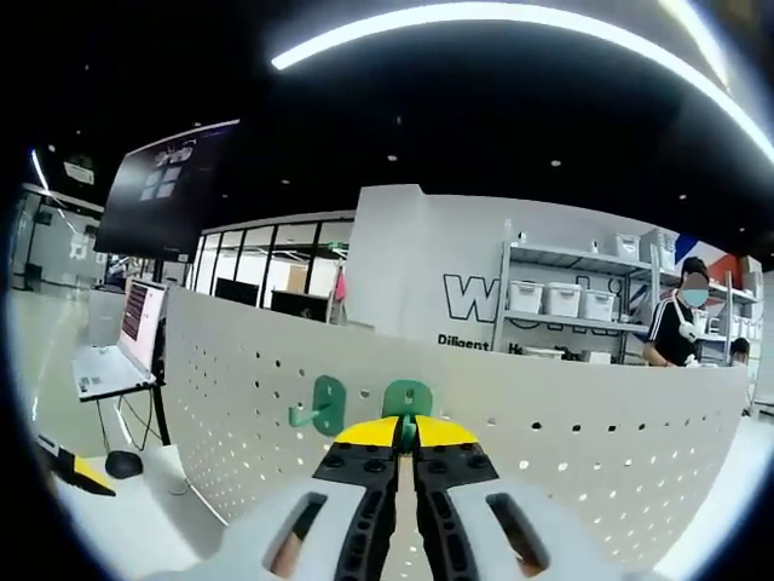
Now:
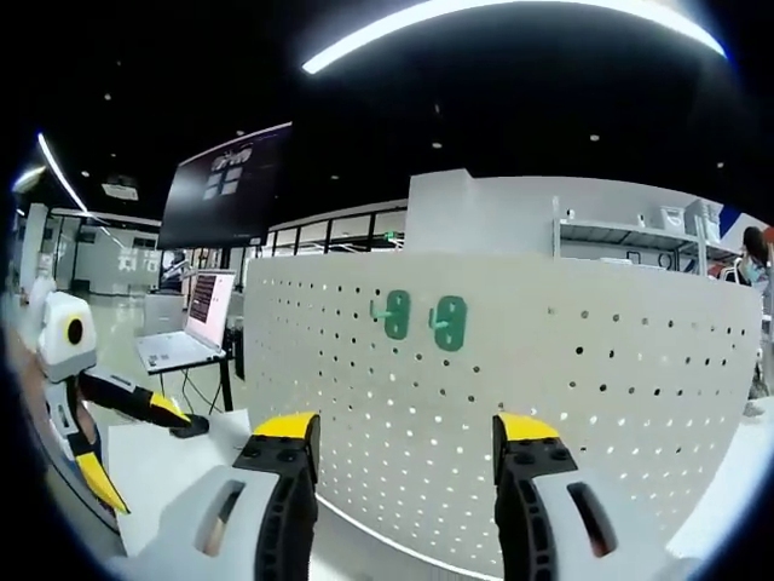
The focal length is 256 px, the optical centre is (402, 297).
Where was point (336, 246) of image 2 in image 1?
[280, 252]
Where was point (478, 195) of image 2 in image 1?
[428, 212]
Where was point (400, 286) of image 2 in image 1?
[330, 371]
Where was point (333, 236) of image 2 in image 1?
[277, 242]
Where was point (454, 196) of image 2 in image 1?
[403, 213]
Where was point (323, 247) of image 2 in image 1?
[267, 252]
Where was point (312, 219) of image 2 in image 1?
[258, 223]
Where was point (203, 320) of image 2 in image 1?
[134, 337]
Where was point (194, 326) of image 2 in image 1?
[126, 341]
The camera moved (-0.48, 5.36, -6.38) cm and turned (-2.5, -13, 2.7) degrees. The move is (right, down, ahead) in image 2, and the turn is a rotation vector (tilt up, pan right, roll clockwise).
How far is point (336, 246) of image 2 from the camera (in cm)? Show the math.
Same point in image 1: (280, 252)
Lens distortion: too large to triangulate
Depth by eye ≈ 437.4 cm
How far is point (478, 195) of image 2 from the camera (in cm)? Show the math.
Same point in image 1: (428, 212)
Lens distortion: too large to triangulate
Depth by eye ≈ 264.5 cm
